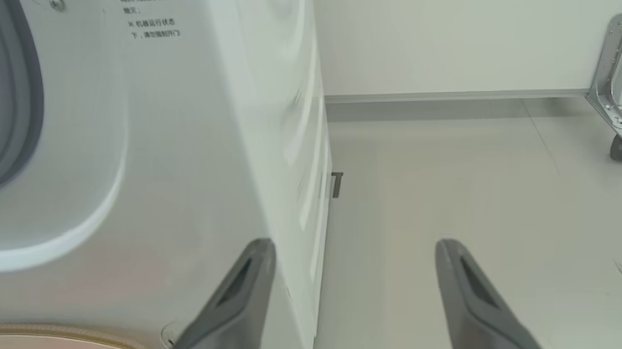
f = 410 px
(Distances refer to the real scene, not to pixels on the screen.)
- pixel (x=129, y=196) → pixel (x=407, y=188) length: 54cm
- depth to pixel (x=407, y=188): 76cm
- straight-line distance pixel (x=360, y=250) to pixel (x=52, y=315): 41cm
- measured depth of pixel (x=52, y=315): 43cm
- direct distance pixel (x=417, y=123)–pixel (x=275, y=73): 62cm
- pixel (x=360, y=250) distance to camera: 65cm
